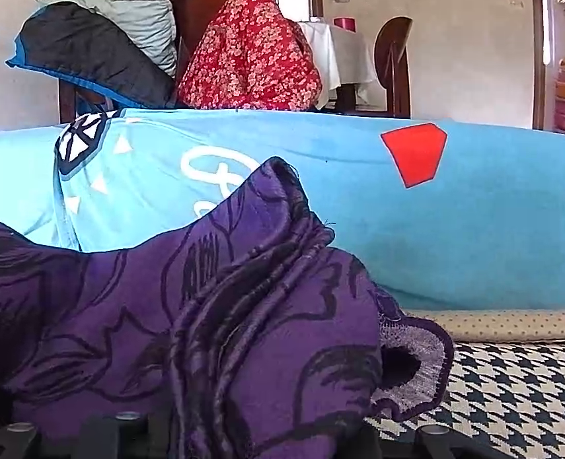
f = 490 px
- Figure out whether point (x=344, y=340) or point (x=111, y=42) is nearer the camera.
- Point (x=344, y=340).
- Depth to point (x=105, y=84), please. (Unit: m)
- About 1.44 meters.
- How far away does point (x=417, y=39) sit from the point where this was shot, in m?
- About 3.63 meters.
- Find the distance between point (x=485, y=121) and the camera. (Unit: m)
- About 3.63 meters.
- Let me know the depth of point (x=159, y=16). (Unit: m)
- About 1.38 meters.
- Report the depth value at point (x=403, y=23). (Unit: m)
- About 1.93 meters.
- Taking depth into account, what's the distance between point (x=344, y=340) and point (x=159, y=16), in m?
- About 1.49 meters.
